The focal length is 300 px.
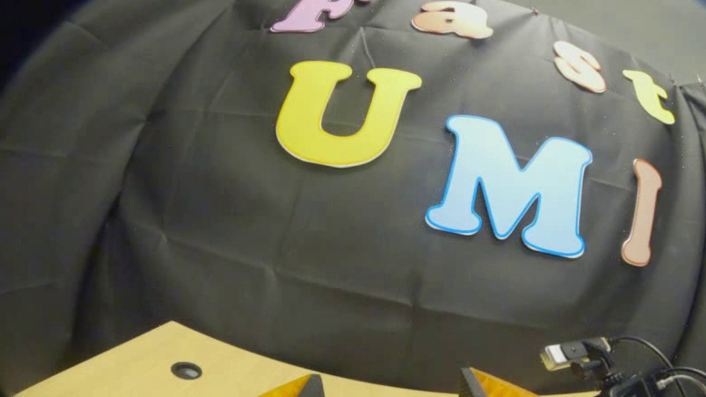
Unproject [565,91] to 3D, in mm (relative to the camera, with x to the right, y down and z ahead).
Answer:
(637, -419, 677)

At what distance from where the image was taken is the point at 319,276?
2.033 ft

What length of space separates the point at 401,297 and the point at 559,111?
2.439 feet

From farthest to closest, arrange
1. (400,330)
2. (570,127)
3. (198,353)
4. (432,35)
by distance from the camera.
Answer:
(432,35)
(570,127)
(400,330)
(198,353)

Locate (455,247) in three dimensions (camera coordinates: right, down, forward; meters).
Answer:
(0.226, 0.121, 0.606)

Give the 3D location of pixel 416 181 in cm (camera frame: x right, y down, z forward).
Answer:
(14.2, -4.6, 65.1)

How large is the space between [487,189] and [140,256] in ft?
3.184

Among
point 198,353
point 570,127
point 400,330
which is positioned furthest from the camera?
point 570,127

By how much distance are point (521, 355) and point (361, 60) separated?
3.253 ft

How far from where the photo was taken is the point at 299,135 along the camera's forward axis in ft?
2.327

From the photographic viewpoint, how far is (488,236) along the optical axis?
1.983 ft

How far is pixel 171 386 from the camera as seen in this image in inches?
12.24

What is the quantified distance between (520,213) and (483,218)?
9.8 cm

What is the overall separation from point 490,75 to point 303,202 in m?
0.652

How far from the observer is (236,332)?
1.986ft

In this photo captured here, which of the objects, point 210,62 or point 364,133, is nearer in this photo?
point 364,133

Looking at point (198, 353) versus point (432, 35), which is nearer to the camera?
point (198, 353)

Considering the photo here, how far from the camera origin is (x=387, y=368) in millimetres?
552

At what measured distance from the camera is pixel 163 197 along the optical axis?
0.712 meters

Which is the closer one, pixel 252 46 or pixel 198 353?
pixel 198 353

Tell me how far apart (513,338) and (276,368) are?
1.807 ft

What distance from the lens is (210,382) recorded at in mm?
368

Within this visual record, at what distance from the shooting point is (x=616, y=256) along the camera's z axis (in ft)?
1.788
